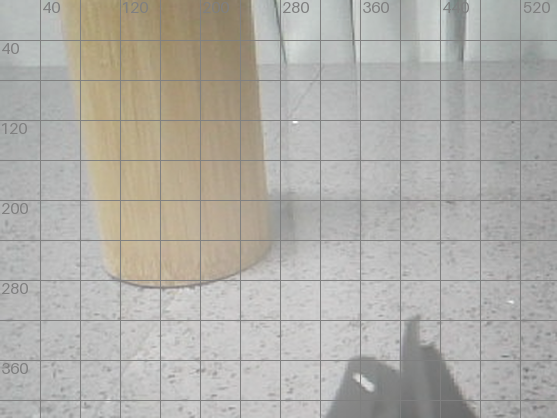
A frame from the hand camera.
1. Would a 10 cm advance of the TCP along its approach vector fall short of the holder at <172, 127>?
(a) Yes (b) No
(a)
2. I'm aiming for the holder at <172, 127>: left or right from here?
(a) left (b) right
(a)
